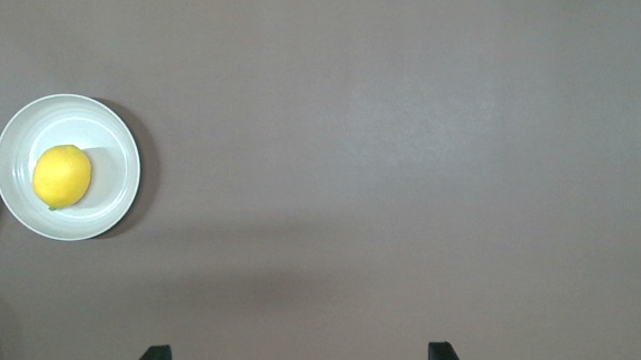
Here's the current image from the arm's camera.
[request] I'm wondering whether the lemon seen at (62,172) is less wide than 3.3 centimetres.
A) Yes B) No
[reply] B
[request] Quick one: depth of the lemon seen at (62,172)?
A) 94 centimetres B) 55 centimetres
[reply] B
